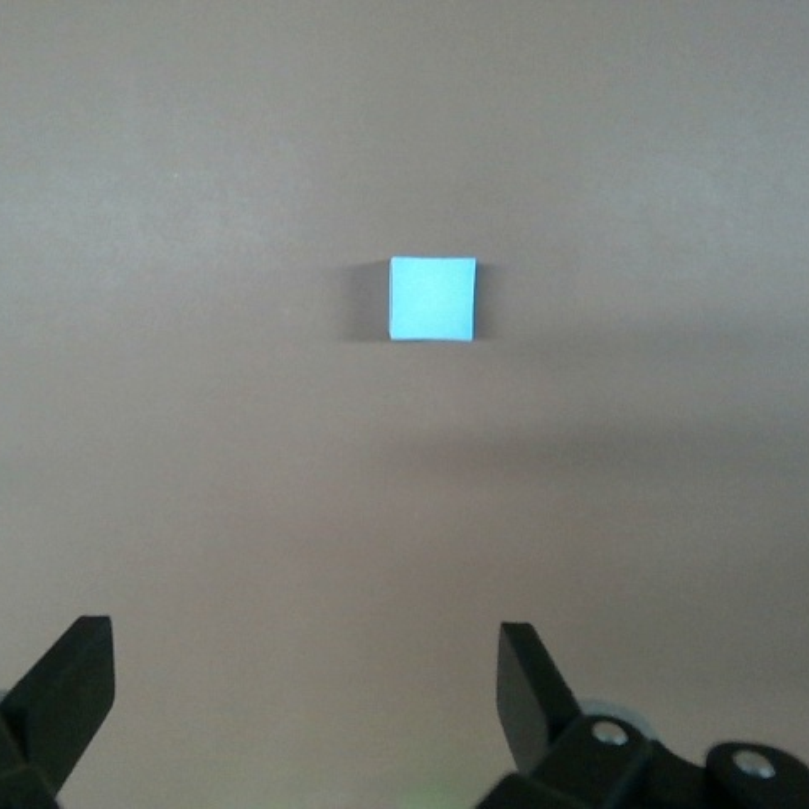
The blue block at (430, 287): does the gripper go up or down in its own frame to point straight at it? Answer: up
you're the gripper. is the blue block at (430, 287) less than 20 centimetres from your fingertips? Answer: no
